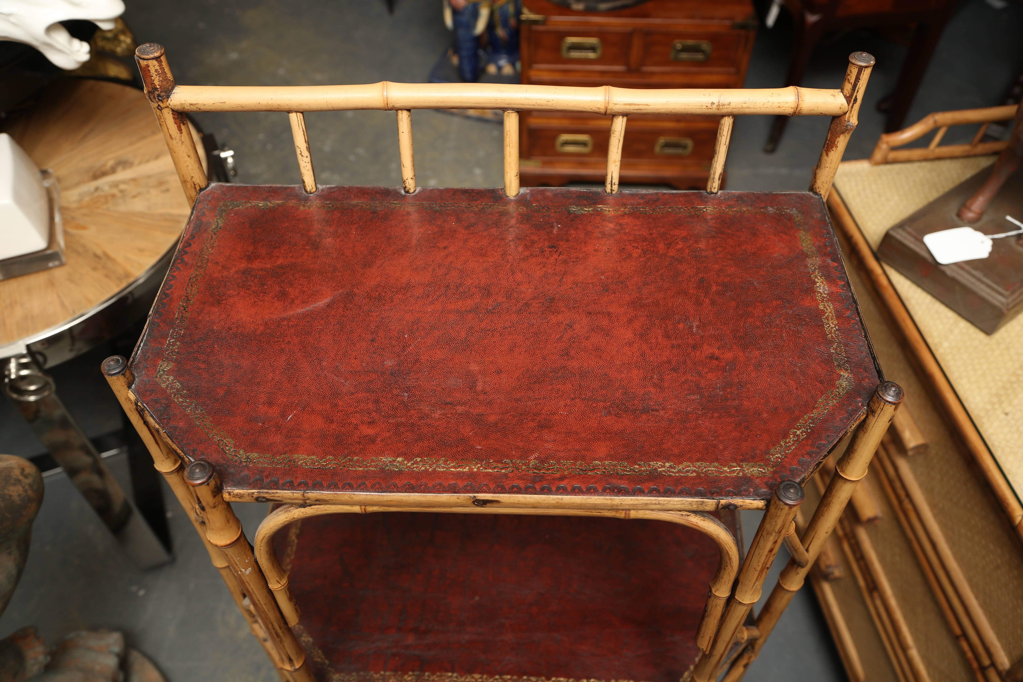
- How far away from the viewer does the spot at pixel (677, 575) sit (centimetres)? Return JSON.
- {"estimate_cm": 104.8}
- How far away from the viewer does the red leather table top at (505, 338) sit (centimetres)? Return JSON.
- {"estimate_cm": 86.0}
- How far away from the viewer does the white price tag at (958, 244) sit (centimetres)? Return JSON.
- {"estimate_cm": 110.9}
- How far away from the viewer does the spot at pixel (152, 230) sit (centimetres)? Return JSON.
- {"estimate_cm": 114.2}
